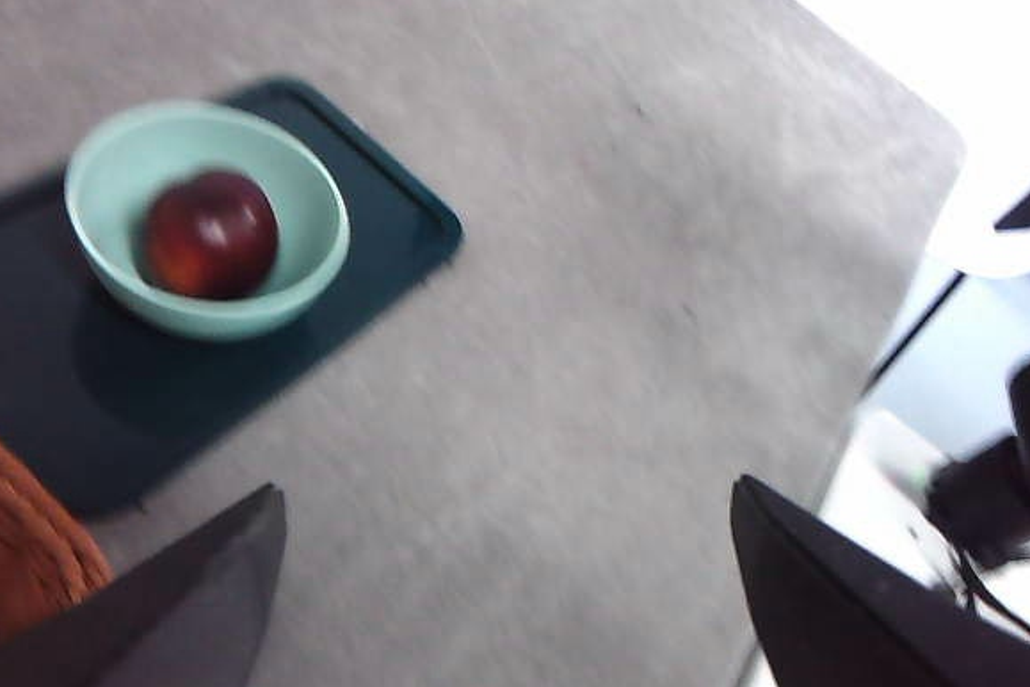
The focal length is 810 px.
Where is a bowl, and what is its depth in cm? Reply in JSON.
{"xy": [152, 146], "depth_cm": 40.3}
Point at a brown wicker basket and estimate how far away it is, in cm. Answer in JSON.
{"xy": [13, 561], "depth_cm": 27.5}
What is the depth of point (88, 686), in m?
0.075
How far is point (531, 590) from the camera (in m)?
0.389
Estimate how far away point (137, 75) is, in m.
0.486
